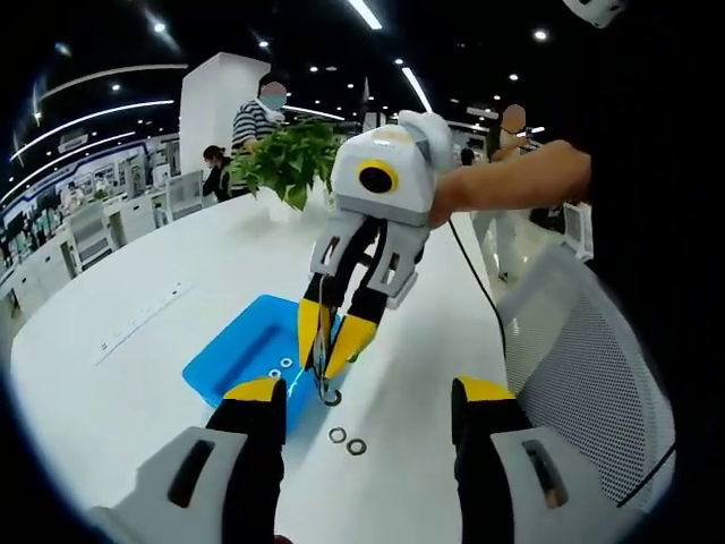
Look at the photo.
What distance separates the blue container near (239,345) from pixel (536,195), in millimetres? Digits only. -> 414
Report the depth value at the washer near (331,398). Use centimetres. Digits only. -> 23.7
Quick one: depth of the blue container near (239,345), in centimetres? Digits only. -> 26.4
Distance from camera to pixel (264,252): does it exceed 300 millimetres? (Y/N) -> Y.
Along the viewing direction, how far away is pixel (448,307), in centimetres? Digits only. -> 39.7
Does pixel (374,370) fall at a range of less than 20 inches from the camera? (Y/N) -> Y.
